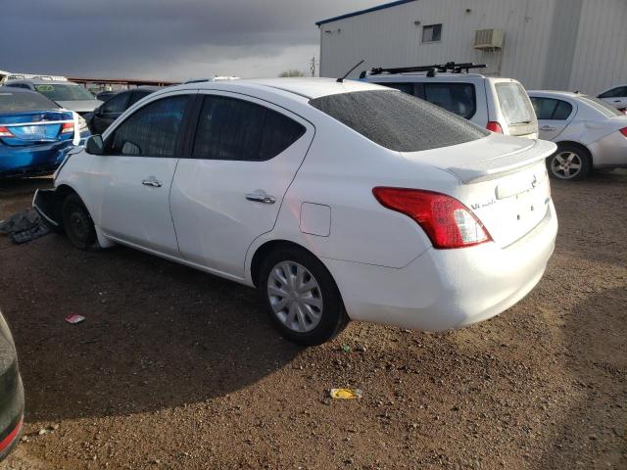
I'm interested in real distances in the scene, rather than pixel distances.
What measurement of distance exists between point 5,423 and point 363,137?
2171 mm

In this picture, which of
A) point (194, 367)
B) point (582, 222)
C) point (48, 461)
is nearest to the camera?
point (48, 461)

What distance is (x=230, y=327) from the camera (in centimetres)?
357

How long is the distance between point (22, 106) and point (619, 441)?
8670 millimetres

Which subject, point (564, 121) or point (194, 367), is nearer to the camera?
point (194, 367)

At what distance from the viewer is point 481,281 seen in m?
2.55

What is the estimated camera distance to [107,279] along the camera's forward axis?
4363mm

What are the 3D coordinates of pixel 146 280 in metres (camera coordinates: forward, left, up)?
(4.35, 1.45, -0.40)

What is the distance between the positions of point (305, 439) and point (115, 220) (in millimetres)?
2721

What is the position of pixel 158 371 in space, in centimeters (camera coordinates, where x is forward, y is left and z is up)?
(305, 95, -83)

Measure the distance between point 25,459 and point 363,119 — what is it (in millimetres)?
2536

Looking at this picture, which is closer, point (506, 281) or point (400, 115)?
point (506, 281)

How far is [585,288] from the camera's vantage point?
4223 millimetres

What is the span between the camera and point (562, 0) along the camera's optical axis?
17062mm

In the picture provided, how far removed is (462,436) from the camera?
8.23ft

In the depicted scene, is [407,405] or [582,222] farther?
[582,222]

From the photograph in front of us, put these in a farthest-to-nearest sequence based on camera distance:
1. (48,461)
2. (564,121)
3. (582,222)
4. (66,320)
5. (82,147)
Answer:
(564,121) > (582,222) > (82,147) > (66,320) > (48,461)

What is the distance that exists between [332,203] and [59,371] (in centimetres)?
196

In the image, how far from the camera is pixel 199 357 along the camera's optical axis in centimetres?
320

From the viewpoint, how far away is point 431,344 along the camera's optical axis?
3.36 m

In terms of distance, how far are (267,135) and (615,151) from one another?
7.52m

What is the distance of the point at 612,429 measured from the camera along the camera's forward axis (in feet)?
8.33

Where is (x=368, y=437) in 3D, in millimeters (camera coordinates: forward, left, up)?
(2520, -279, -1020)
